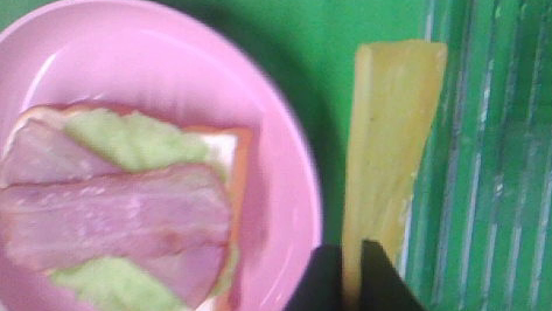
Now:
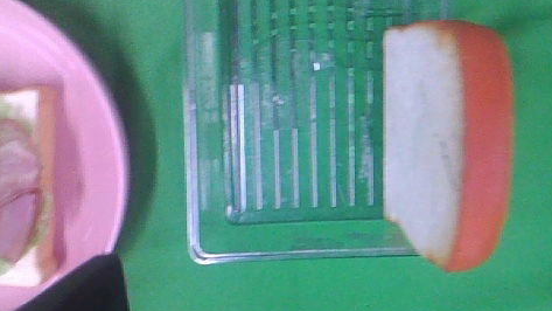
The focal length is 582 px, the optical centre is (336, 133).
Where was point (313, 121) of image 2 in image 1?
[543, 224]
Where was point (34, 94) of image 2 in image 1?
[232, 139]
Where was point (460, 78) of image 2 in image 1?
out of view
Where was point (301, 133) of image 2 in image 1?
[526, 235]
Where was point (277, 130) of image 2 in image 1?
[495, 224]
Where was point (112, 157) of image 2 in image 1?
[301, 220]
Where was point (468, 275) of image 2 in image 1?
out of view
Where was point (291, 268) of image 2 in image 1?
out of view
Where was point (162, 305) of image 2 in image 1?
out of view
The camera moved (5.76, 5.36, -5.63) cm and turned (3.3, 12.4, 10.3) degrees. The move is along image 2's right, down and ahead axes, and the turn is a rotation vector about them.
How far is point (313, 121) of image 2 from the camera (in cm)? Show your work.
Same point in image 1: (543, 224)
Lens distortion: small
With the camera's turn undone = (543, 224) rotated by (-3.3, -12.4, -10.3) degrees = (426, 227)
Shift in x = 426 − 313 = 113 px
Pixels from centre = 426 − 336 = 90 px
Depth = (focal length × move right − pixels from centre × move ahead) ÷ shift = (582 × 5.76 − 90 × (-5.63)) ÷ 113 = (3352.32 − (-506.7)) ÷ 113 = 3859.02 ÷ 113 = 34.2 cm
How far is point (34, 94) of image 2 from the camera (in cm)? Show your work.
Same point in image 1: (232, 139)
Lens distortion: small
With the camera's turn undone = (232, 139) rotated by (-3.3, -12.4, -10.3) degrees = (101, 206)
Shift in y = 206 − 94 = 112 px
Pixels from centre = 206 − 133 = 73 px
Depth = (focal length × move down − pixels from centre × move ahead) ÷ shift = (582 × 5.36 − 73 × (-5.63)) ÷ 112 = (3119.52 − (-410.99)) ÷ 112 = 3530.51 ÷ 112 = 31.5 cm
